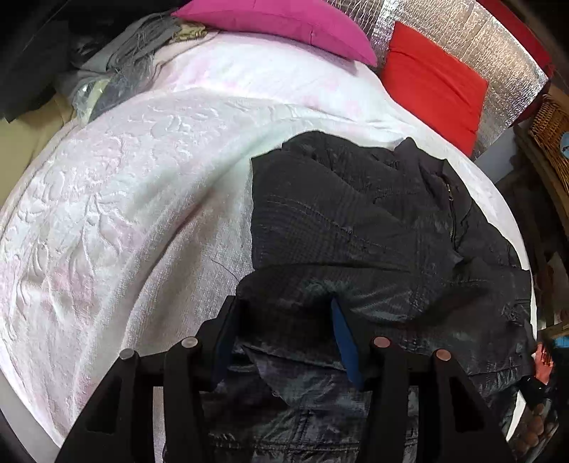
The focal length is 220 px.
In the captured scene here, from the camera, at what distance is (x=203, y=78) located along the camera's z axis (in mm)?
307

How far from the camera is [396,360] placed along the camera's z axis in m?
0.06

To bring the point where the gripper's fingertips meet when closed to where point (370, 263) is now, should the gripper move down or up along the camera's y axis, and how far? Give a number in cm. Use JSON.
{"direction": "up", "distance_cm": 2.2}

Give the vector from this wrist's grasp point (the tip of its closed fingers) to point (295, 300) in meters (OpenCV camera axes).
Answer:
(0.007, -0.005, -0.018)

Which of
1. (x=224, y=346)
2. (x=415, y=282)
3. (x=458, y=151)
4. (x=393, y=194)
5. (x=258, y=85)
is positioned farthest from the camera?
(x=458, y=151)

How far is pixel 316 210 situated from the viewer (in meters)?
0.15

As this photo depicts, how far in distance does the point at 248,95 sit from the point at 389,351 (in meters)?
0.41

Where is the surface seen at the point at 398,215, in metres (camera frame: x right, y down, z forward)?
(0.119, -0.030, 0.203)

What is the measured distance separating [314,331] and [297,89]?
37.7 centimetres

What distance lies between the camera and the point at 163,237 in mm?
158

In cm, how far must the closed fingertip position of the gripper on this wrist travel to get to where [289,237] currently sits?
4.1

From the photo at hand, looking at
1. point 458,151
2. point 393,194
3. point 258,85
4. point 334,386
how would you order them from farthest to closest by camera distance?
1. point 458,151
2. point 258,85
3. point 393,194
4. point 334,386

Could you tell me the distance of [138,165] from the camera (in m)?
0.19

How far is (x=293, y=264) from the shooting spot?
12.9 centimetres

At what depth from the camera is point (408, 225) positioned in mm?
194

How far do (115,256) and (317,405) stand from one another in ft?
0.62

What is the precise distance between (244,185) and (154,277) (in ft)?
0.39

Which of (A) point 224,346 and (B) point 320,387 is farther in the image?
(B) point 320,387

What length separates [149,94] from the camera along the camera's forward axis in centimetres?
28.1

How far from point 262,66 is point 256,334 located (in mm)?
417

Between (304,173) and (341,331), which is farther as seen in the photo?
(304,173)

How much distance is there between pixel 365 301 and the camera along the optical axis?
4.86 inches

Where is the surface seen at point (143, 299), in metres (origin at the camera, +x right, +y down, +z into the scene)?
(-0.103, 0.040, 0.132)

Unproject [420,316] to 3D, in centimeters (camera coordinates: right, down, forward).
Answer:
(10.0, 5.2, 13.1)

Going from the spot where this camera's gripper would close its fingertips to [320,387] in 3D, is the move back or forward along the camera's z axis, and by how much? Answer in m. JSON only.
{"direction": "back", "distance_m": 0.030}

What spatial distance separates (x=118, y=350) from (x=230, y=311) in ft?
0.36

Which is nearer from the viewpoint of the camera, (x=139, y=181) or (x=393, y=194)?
(x=139, y=181)
